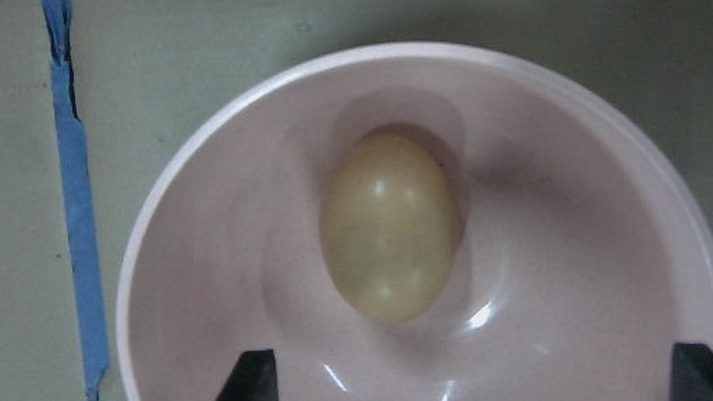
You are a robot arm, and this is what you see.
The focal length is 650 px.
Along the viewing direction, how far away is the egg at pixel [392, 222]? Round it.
The egg at pixel [392, 222] sits about 19 cm away.
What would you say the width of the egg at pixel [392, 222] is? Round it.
4 cm
